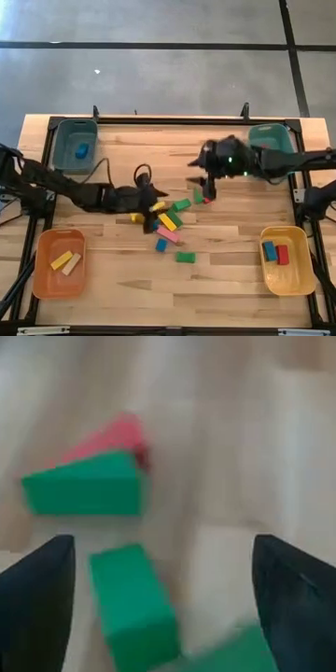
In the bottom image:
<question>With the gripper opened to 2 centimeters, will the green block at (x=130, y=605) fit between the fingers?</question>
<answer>No.</answer>
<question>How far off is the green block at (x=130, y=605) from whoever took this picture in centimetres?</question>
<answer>About 19.9 centimeters.</answer>
